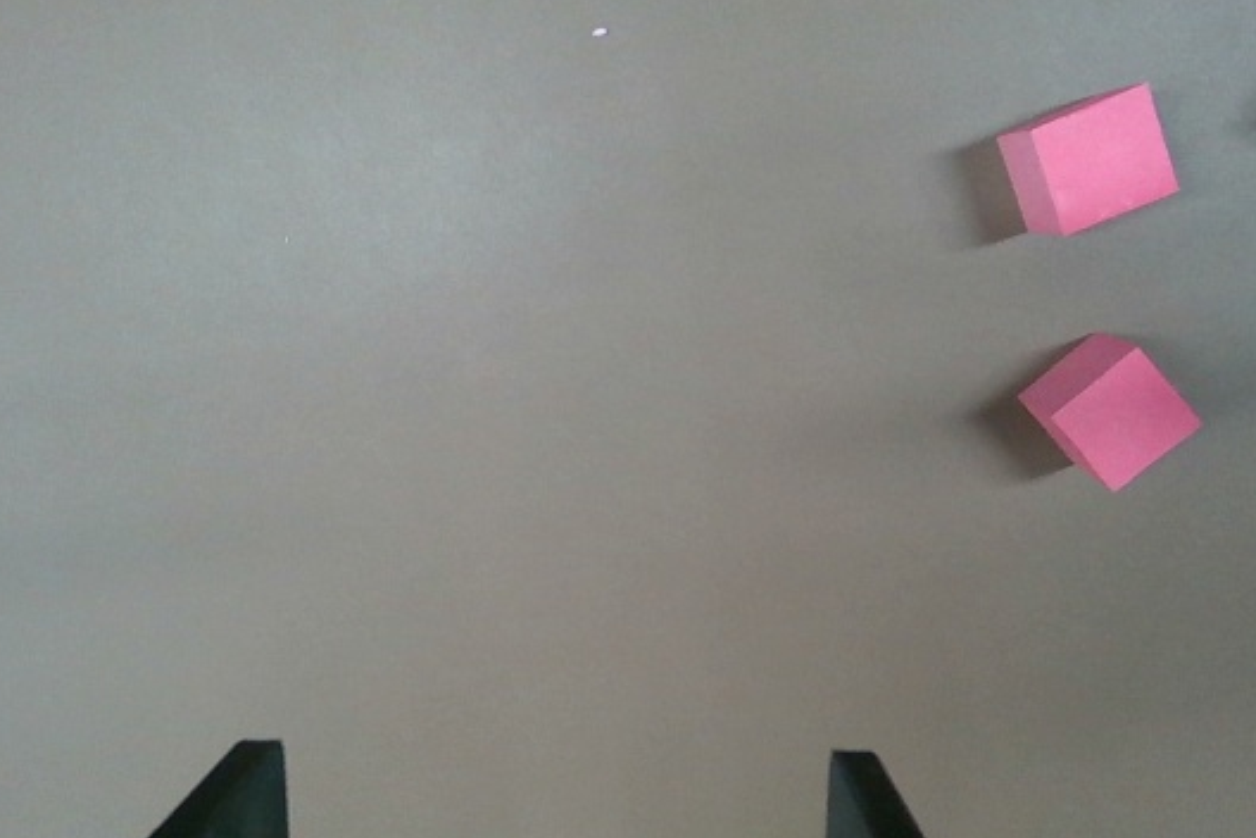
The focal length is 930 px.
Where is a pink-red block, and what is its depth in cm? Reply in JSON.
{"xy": [1102, 401], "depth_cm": 50.9}
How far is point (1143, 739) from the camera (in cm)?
62.0
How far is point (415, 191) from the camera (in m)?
0.571
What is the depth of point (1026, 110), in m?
0.530
